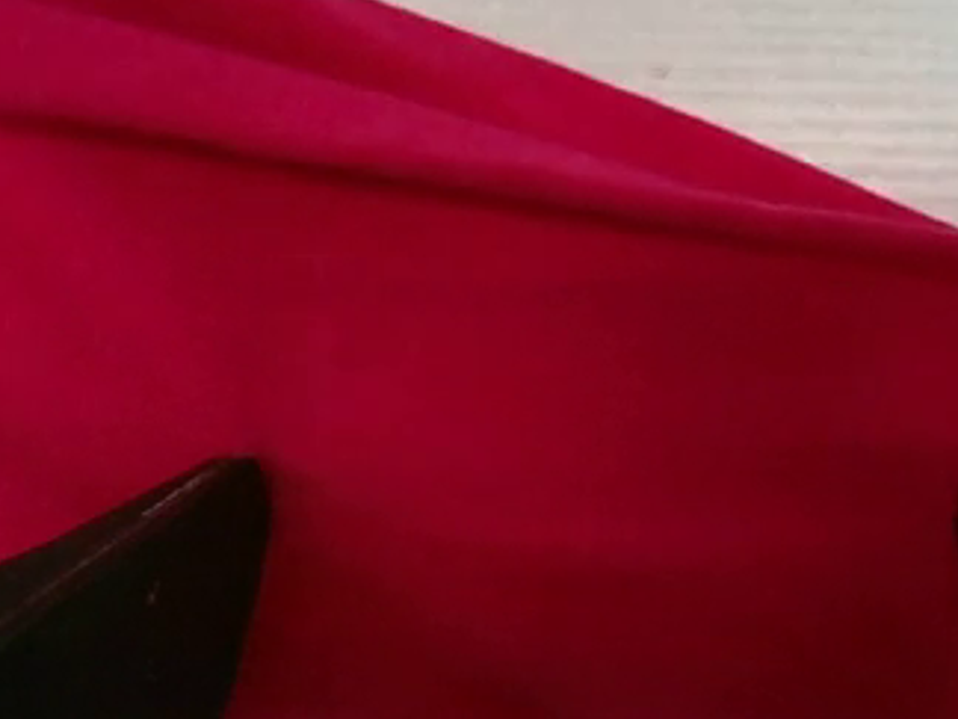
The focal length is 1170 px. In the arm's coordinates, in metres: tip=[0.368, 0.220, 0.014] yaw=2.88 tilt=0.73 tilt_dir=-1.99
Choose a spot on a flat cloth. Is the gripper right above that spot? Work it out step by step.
Flat cloth: pixel (557, 359)
Where the gripper would land: (605, 486)
Offset right in the image ≈ -0.005 m
Offset up in the image ≈ 0.016 m
Image right, in the arm's axes = (cos(yaw), sin(yaw)) = (cos(2.88), sin(2.88)) = (-0.966, 0.259)
Image up, in the arm's axes = (-sin(yaw), cos(yaw)) = (-0.259, -0.966)
Move = offset right × image right + offset up × image up = -0.005 × (-0.966, 0.259) + 0.016 × (-0.259, -0.966) = (0.001, -0.017) m
Target = tip + move = (0.368, 0.220) + (0.001, -0.017) = (0.369, 0.203) m
Length of the move = √(0.001² + (-0.017)²) = 0.017 m
Lined up (within 0.02 m)? 0.017 < 0.02, so yes
